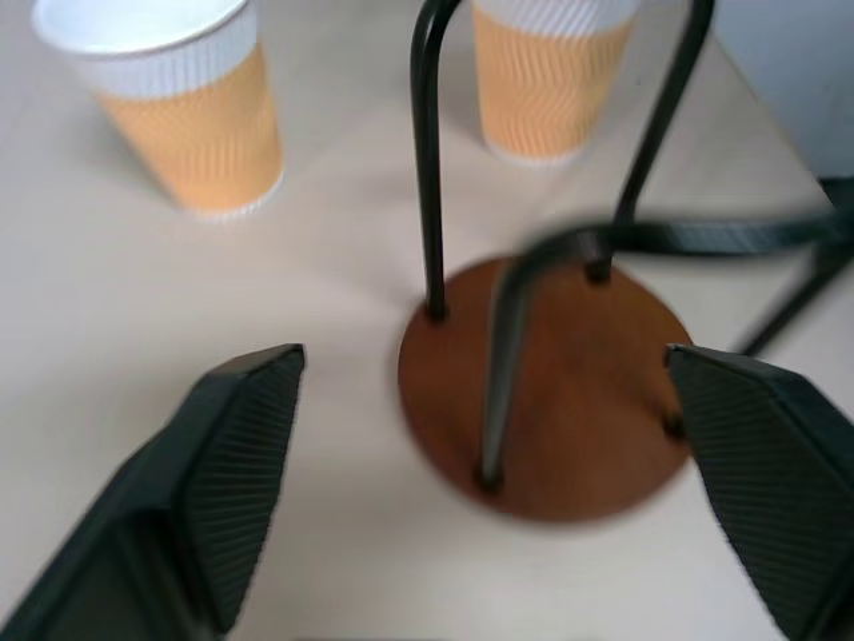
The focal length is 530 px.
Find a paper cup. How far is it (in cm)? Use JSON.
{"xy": [550, 54], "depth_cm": 20.2}
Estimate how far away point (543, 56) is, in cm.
20.3
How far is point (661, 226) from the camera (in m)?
0.072
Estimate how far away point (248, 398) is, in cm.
7.5
